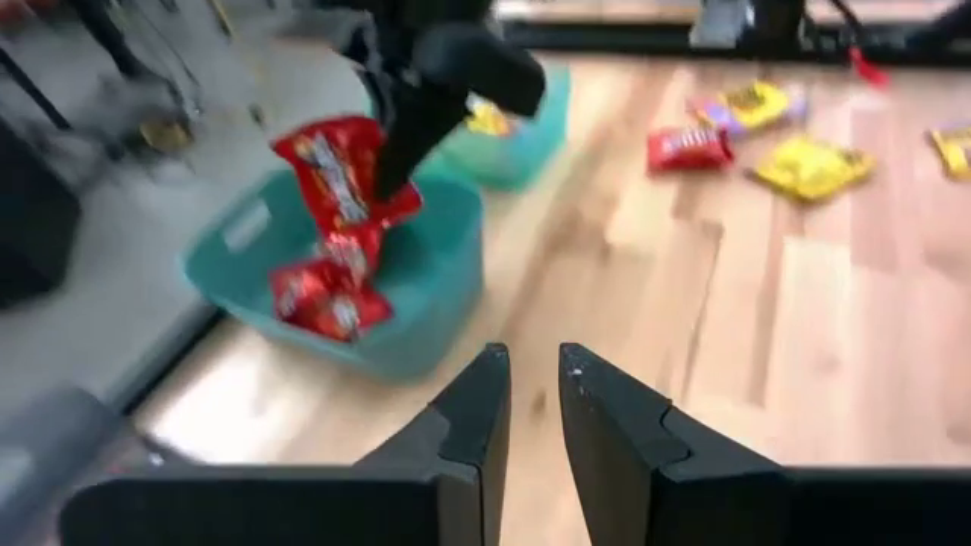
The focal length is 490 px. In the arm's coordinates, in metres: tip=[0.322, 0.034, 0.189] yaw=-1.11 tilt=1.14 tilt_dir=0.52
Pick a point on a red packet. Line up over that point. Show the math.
Red packet: at (689, 149)
Where the gripper would land: below the picture
Offset right in the picture ~ 0.151 m
Offset up in the picture ~ 0.331 m
Picture right, in the arm's axes = (cos(yaw), sin(yaw)) = (cos(-1.11), sin(-1.11)) = (0.445, -0.896)
Picture up, in the arm's axes = (-sin(yaw), cos(yaw)) = (0.896, 0.445)
Move = offset right * picture right + offset up * picture up = 0.151 * (0.445, -0.896) + 0.331 * (0.896, 0.445) = (0.364, 0.012) m
Goal = tip + move = (0.322, 0.034) + (0.364, 0.012) = (0.686, 0.046) m
Distance to move = sqrt(0.364**2 + 0.012**2) = 0.364 m
Lined up before moving (within 0.02 m)? 0.364 >= 0.02, so no
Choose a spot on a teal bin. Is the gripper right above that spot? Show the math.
Teal bin: at (264, 237)
Where the gripper would land: below the picture
Offset right in the picture ~ -0.219 m
Offset up in the picture ~ 0.252 m
Picture right, in the arm's axes = (cos(yaw), sin(yaw)) = (cos(-1.11), sin(-1.11)) = (0.445, -0.896)
Picture up, in the arm's axes = (-sin(yaw), cos(yaw)) = (0.896, 0.445)
Move = offset right * picture right + offset up * picture up = -0.219 * (0.445, -0.896) + 0.252 * (0.896, 0.445) = (0.128, 0.308) m
Goal = tip + move = (0.322, 0.034) + (0.128, 0.308) = (0.450, 0.342) m
Distance to move = sqrt(0.128**2 + 0.308**2) = 0.334 m
Lined up (within 0.02 m)? 0.334 >= 0.02, so no
